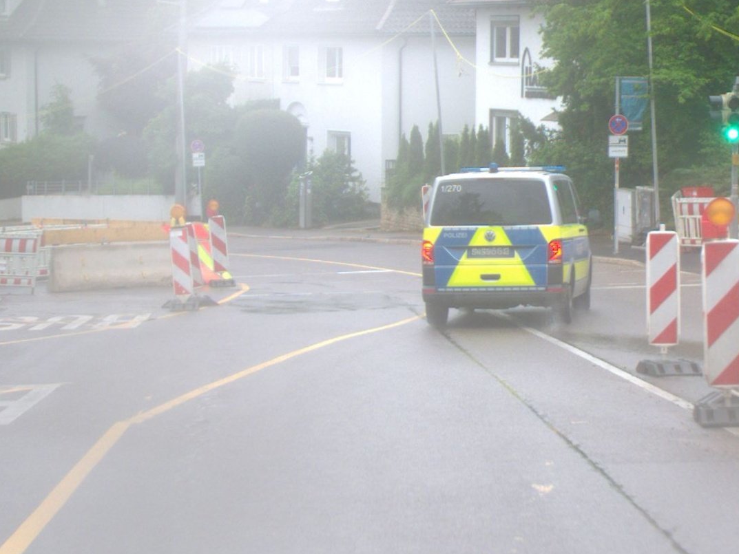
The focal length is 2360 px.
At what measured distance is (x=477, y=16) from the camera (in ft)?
252

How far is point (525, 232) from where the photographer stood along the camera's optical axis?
28.6 m

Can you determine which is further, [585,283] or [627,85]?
[627,85]

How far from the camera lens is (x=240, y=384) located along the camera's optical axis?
67.6 ft

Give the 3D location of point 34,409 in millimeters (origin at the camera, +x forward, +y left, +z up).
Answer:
(18140, 2575, -1005)

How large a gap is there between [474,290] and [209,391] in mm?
9709

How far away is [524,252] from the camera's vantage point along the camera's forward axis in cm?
2872

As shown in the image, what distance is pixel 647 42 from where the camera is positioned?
166 feet

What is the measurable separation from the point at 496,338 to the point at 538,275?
2.06 metres

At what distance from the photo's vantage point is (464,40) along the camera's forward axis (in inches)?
3017

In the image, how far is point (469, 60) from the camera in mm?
76854

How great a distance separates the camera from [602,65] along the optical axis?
176 feet

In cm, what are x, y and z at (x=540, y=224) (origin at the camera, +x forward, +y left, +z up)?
(2870, -208, 64)

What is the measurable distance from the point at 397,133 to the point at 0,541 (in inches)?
2570

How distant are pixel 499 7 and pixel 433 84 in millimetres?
6916

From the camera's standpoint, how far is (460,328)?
28834 millimetres

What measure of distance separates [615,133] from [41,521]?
4729cm

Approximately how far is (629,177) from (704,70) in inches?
338

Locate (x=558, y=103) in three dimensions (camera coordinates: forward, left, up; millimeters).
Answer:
(66158, -5319, 4847)
